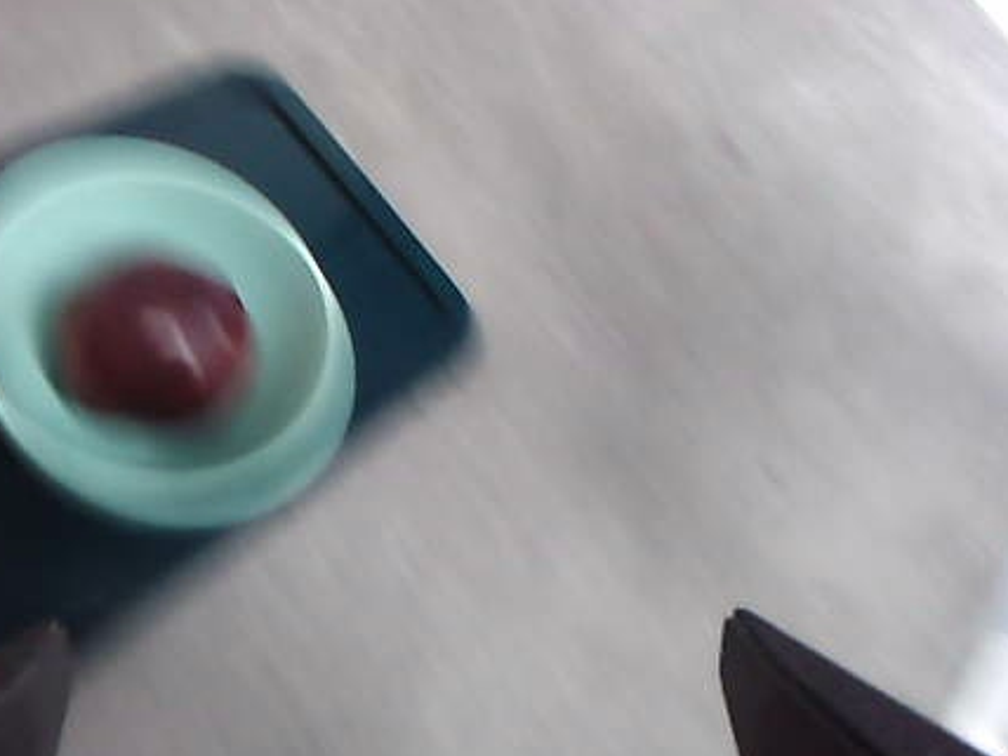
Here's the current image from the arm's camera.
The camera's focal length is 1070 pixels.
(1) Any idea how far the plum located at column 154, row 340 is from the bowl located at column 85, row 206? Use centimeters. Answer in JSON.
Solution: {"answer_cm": 5.6}
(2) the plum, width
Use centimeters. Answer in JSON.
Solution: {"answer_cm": 6.4}
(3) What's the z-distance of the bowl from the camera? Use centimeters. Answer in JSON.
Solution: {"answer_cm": 36.4}
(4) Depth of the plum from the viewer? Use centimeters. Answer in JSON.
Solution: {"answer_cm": 34.8}
